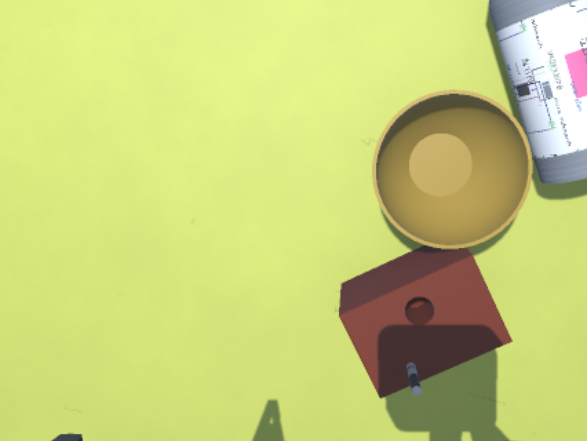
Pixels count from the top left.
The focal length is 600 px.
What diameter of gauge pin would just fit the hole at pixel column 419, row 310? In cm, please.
1.5
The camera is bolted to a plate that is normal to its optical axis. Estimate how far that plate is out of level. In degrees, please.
11
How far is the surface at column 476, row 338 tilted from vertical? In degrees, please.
90
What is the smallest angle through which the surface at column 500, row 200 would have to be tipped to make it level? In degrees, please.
66
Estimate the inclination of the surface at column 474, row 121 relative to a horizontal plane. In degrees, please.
57
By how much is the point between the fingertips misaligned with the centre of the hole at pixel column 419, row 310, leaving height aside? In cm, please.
5.4
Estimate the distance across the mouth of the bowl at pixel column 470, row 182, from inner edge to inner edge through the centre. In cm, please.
8.1
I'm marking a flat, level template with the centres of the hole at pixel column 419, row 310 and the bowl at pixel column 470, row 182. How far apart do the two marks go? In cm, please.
7.4
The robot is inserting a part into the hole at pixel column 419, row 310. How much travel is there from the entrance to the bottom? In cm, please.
3.0
